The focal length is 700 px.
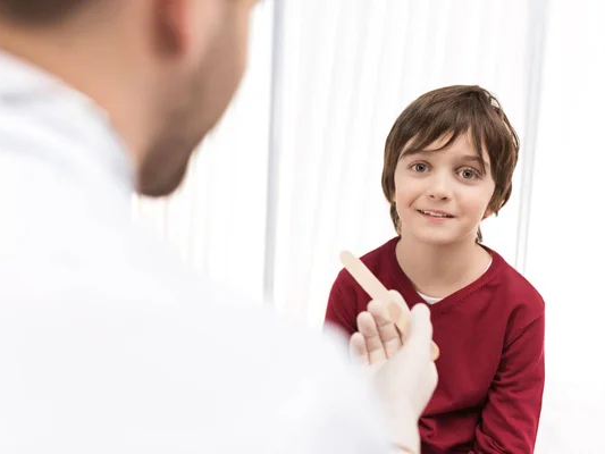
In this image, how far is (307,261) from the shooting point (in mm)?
2008

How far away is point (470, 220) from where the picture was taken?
1.00 meters

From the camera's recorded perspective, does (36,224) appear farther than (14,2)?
No

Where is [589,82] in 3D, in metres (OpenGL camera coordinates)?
(0.72, 0.36, -1.76)

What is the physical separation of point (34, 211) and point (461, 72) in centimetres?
175

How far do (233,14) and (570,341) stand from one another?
5.61 feet

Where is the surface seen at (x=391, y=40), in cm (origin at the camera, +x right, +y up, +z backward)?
(24, 50, -188)

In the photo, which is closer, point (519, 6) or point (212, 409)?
point (212, 409)

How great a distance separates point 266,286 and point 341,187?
39 cm

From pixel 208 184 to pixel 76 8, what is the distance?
1817 mm

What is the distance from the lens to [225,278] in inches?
83.1

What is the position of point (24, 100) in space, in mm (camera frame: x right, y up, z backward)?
(-94, 43, -237)

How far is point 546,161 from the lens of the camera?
5.87ft

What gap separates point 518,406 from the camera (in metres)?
0.97

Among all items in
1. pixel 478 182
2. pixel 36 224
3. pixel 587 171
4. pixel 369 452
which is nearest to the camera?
pixel 36 224

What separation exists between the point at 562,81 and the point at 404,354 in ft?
4.45

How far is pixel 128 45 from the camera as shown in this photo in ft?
0.90

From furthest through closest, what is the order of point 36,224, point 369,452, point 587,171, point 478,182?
point 587,171 → point 478,182 → point 369,452 → point 36,224

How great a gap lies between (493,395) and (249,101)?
125 cm

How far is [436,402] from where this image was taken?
3.27 feet

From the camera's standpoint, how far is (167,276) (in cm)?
23

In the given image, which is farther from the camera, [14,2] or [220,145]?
[220,145]

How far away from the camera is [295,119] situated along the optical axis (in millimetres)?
1972
